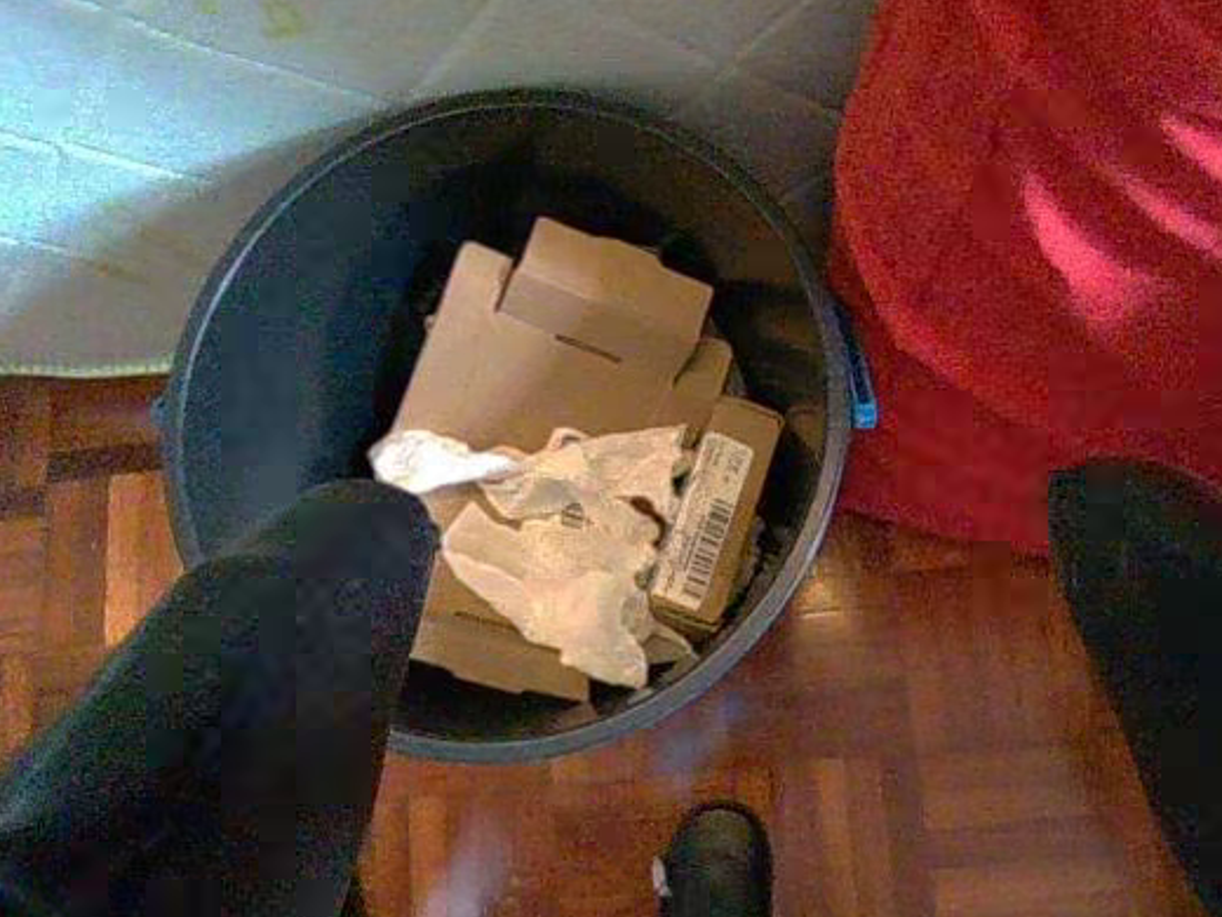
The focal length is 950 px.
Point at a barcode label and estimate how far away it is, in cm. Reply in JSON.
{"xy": [703, 525], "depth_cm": 54.6}
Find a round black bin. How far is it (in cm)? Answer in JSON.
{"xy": [306, 325], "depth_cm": 48.7}
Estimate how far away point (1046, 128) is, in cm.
27.8
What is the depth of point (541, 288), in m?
0.526
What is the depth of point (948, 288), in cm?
36.2
